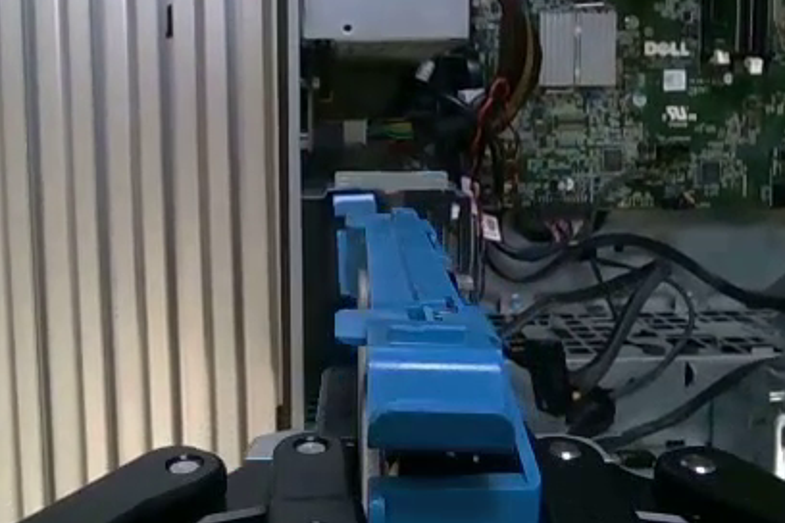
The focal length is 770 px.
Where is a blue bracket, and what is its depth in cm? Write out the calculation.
Pixel: (437, 395)
Edge pixels: (364, 406), (510, 383)
Apparent size = sqrt((510 - 364)^2 + (406 - 383)^2) = 148 px
Real size: about 2.1 cm
Distance = focal length * real size / apparent size = 770 * 2.1 / 148 = 10.9 cm
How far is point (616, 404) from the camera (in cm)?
37.7
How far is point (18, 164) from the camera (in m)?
0.463
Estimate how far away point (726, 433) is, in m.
0.377
